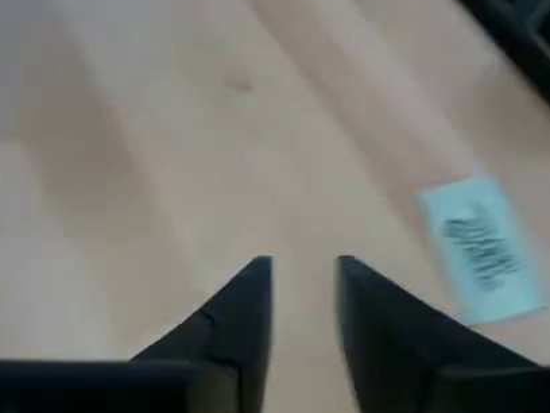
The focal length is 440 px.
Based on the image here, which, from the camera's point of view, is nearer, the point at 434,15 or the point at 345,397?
the point at 345,397

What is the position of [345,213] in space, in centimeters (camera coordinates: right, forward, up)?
(3.3, 20.5, -0.3)

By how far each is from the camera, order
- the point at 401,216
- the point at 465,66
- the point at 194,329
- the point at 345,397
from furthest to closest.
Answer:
the point at 465,66
the point at 401,216
the point at 345,397
the point at 194,329

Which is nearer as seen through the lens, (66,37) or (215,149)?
(215,149)

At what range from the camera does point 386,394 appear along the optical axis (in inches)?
3.26

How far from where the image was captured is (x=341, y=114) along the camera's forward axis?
220 millimetres

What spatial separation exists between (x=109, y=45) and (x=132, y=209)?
0.10 meters

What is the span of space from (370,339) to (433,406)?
2.7 cm

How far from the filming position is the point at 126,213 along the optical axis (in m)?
0.21

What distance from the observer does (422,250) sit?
0.20 metres

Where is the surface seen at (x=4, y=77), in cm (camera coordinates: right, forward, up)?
(-15.3, 24.0, 7.3)

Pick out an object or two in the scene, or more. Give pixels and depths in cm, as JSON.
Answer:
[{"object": "packet", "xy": [483, 250], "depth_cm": 19.6}]

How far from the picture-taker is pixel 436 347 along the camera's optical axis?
65mm

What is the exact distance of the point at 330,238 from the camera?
0.20m

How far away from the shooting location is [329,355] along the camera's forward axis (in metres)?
0.19

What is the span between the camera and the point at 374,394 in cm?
8.9

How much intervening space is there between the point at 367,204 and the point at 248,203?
0.06 metres

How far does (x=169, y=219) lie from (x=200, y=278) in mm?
33
